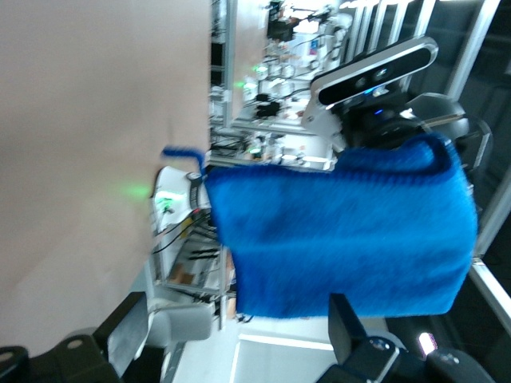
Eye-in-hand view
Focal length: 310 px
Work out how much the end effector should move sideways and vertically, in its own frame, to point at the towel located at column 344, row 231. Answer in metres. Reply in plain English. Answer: In the gripper frame, pointing the fingers straight at the towel located at column 344, row 231 calls for a shift of 0.065 m to the right and 0.036 m up.
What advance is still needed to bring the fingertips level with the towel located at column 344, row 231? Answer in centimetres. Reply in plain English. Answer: The along-axis distance from the fingertips to the towel located at column 344, row 231 works out to 3.7 cm.
